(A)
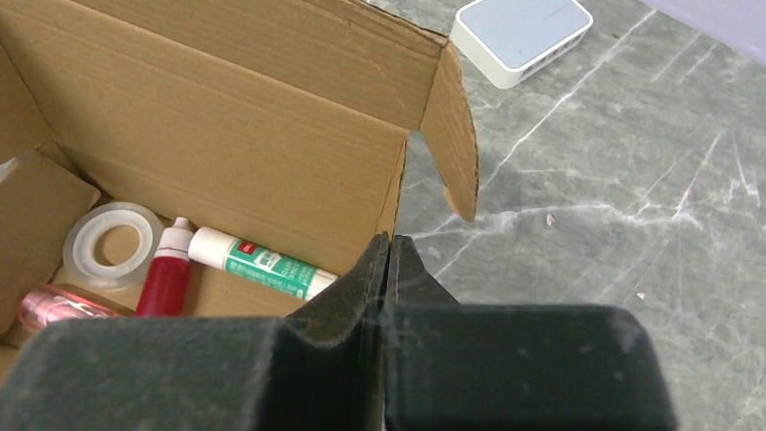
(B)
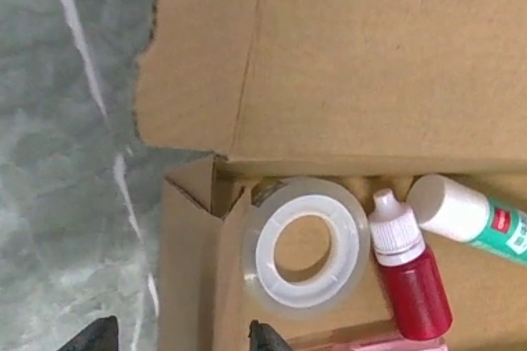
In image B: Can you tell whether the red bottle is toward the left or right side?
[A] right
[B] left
[A] right
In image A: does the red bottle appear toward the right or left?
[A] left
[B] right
[A] left
